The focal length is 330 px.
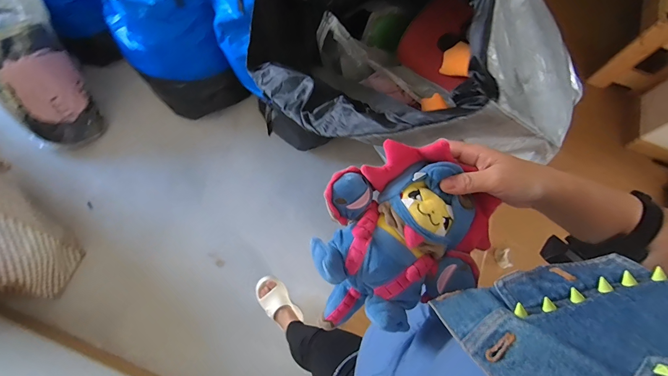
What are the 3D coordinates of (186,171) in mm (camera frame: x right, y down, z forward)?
(-664, -73, 1503)

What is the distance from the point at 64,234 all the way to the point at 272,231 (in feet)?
2.805

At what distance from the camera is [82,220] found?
144.8 centimetres

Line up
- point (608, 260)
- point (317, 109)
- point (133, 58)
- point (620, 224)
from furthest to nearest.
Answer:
point (133, 58), point (317, 109), point (620, 224), point (608, 260)

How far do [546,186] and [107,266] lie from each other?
1.601 metres

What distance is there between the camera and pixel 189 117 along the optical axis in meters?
1.558

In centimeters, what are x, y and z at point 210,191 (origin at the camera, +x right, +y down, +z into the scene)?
(-54.3, 1.4, 147.2)

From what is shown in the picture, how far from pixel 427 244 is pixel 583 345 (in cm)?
14.4

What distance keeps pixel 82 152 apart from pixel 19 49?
1.469ft

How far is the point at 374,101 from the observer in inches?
33.50

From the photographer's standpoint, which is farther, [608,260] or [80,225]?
[80,225]

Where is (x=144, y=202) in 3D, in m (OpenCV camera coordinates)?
(-0.839, 0.064, 1.476)

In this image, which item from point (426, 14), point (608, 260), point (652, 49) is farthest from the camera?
point (652, 49)

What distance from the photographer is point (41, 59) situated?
50.40 inches

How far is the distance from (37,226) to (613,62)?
2.518m

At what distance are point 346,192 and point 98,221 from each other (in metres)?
1.521

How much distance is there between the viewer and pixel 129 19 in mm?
1173

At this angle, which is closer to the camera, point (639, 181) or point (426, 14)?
point (426, 14)

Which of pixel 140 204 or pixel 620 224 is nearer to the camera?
pixel 620 224

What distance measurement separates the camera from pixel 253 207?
1.496 metres

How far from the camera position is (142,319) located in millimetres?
1343

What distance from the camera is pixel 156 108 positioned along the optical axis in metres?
1.562

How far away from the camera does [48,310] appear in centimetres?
127.8
